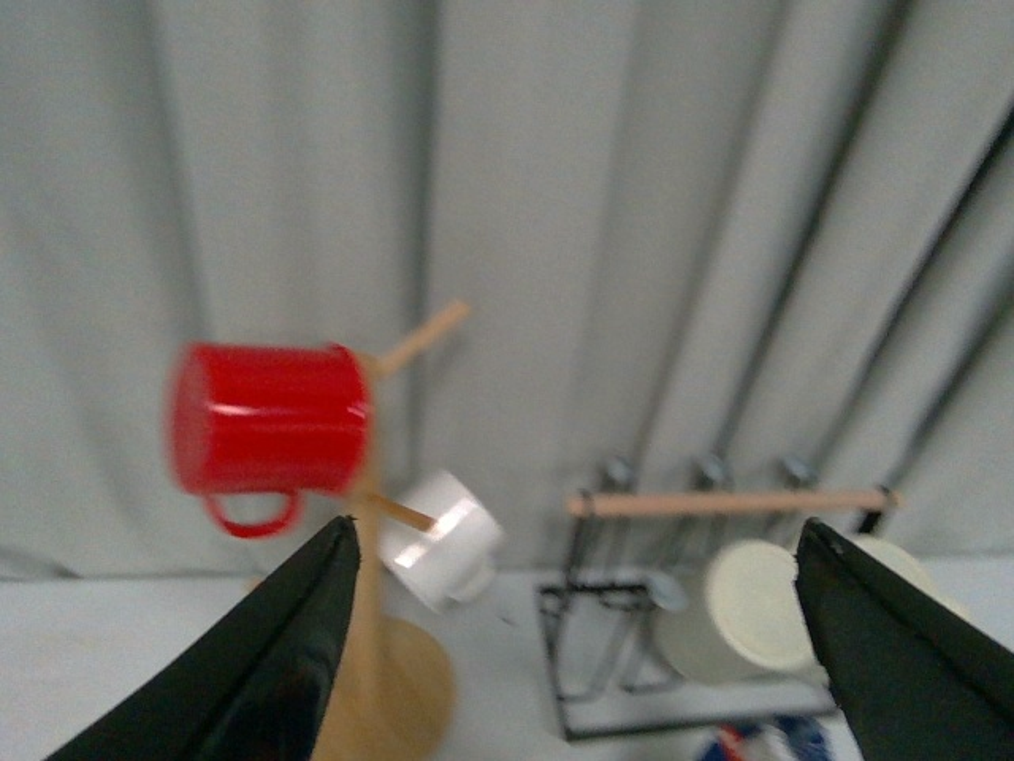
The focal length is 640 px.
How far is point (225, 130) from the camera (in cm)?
29.1
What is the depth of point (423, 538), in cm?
37.8
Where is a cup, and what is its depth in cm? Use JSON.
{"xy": [265, 419], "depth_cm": 25.6}
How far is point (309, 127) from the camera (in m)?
0.295
